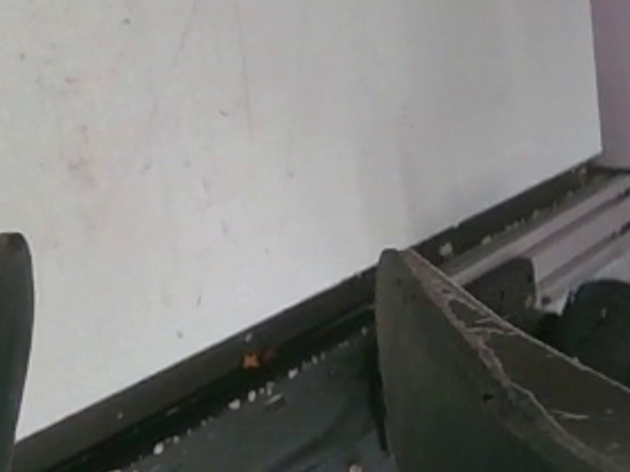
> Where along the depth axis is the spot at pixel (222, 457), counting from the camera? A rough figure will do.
Approximately 20 in
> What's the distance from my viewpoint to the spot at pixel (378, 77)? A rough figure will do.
Approximately 24 in
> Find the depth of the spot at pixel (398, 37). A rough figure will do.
Approximately 24 in
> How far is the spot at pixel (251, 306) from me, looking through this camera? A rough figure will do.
Approximately 21 in
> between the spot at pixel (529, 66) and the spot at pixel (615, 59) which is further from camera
The spot at pixel (615, 59)
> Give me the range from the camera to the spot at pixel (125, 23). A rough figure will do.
Approximately 17 in
